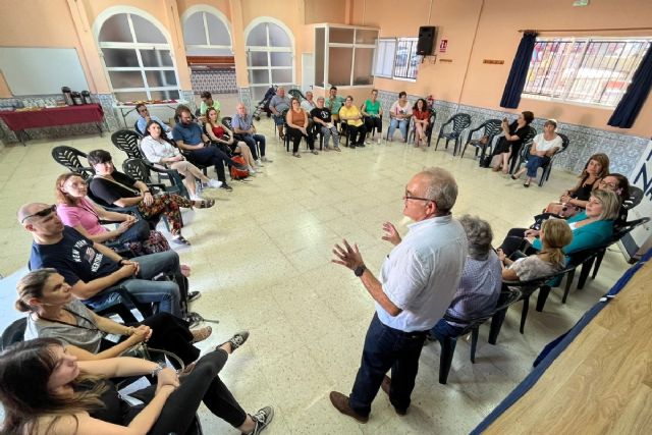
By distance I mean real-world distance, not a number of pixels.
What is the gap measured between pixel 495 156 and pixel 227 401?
574 centimetres

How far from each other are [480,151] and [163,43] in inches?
300

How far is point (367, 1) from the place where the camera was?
829 centimetres

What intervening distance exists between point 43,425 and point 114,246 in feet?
5.70

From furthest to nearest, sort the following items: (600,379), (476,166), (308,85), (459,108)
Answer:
(308,85), (459,108), (476,166), (600,379)

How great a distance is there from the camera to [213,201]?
3.73m

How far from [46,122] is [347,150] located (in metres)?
6.08

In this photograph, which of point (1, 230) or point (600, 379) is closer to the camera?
point (600, 379)

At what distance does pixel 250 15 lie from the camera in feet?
24.8

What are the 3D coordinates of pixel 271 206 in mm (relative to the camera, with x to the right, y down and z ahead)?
(-716, -147, 3889)

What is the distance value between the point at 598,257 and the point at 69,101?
905 centimetres

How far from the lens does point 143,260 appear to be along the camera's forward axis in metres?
2.08

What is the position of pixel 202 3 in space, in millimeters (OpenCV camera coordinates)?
(-2909, -5029, 6957)

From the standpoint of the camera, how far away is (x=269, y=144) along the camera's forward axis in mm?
6375

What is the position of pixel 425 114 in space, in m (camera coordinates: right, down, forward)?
(2.10, -2.18, 6.26)

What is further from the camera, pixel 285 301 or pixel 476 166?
pixel 476 166

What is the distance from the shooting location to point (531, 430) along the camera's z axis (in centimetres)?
103

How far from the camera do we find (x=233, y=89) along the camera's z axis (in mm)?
8438

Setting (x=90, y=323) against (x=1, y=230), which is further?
(x=1, y=230)

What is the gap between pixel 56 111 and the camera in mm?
5930

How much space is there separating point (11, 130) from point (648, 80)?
436 inches

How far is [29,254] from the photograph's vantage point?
115 inches

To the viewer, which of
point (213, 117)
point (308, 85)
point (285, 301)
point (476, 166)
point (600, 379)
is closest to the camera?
point (600, 379)
